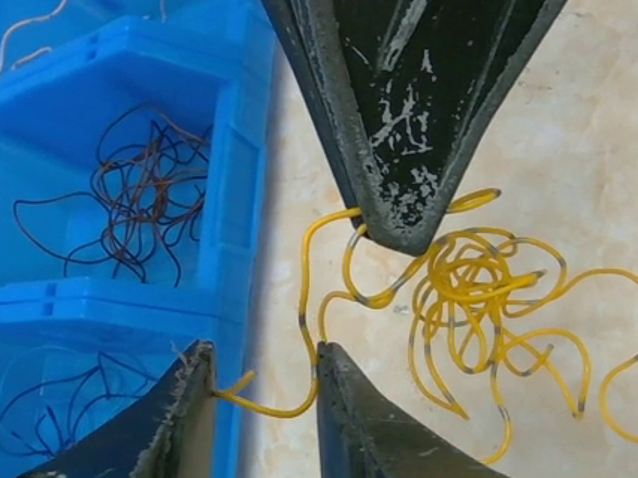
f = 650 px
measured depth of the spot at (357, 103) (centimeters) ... 11.7
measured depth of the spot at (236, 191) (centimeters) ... 37.6
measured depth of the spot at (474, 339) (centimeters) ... 32.0
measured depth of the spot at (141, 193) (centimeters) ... 48.4
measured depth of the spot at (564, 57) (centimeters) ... 33.5
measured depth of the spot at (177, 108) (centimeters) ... 41.6
